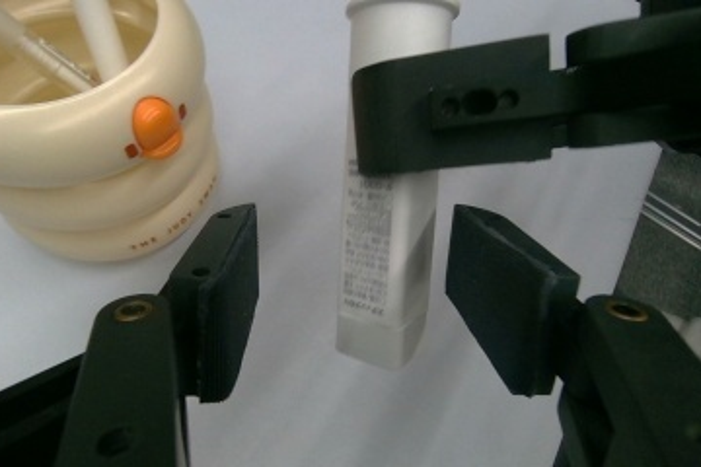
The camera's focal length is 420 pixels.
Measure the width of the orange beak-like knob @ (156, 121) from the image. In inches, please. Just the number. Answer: 0.6
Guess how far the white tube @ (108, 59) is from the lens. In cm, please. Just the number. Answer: 16.1
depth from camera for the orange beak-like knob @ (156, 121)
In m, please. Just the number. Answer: 0.134
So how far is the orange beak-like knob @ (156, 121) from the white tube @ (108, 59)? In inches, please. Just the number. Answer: 2.0
